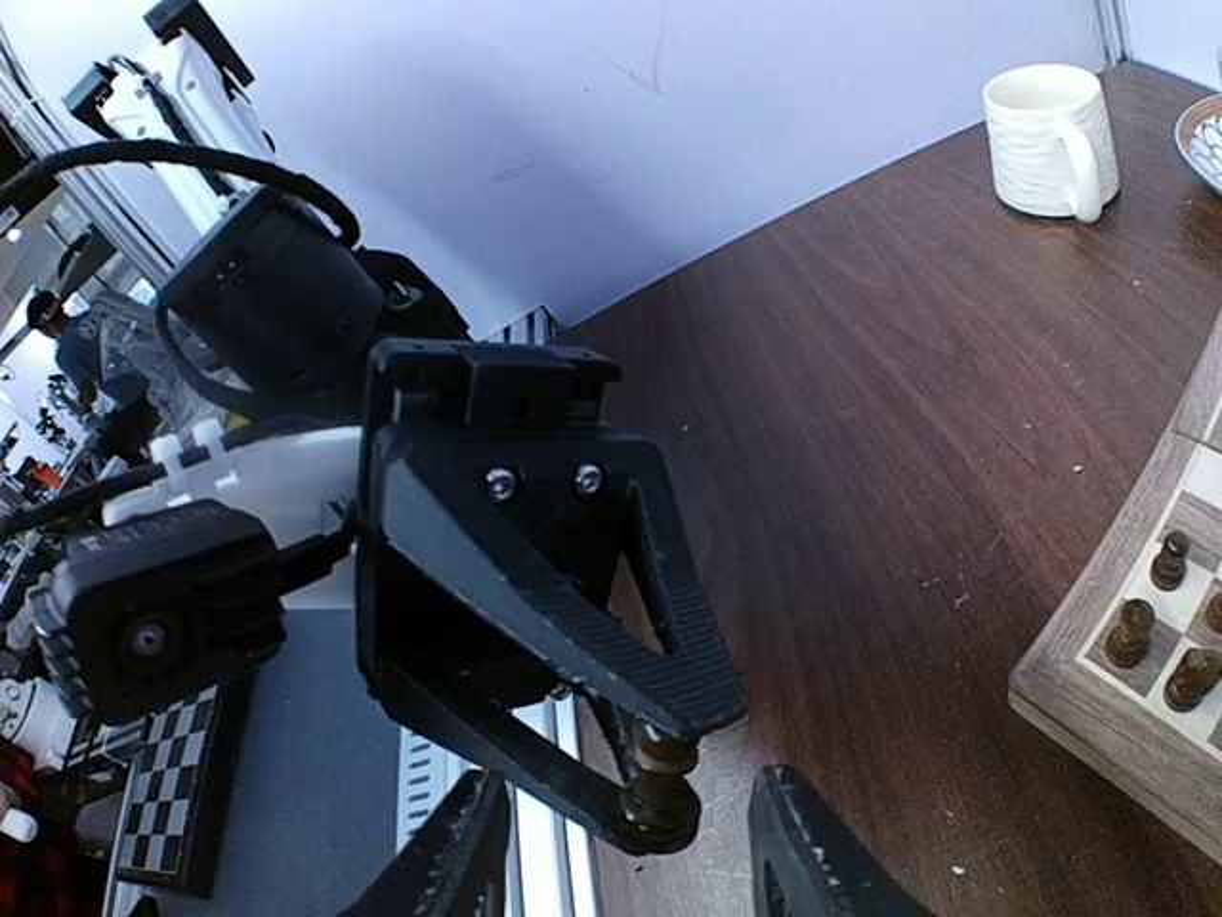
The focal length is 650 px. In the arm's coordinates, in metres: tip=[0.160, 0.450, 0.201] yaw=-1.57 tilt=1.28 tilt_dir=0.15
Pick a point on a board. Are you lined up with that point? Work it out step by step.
Board: pixel (1104, 711)
Going straight down, the gripper lands at: (663, 817)
Gap right in the image ≈ 0.112 m
Gap up in the image ≈ 0.036 m
Image right, in the arm's axes = (cos(yaw), sin(yaw)) = (cos(-1.57), sin(-1.57)) = (0.001, -1.000)
Image up, in the arm's axes = (-sin(yaw), cos(yaw)) = (1.000, 0.001)
Move = gap right × image right + gap up × image up = 0.112 × (0.001, -1.000) + 0.036 × (1.000, 0.001) = (0.036, -0.112) m
New position = tip + move = (0.160, 0.450) + (0.036, -0.112) = (0.196, 0.338) m
Length of the move = √(0.036² + (-0.112)²) = 0.118 m
Lined up (within 0.02 m)? 0.118 ≥ 0.02, so no
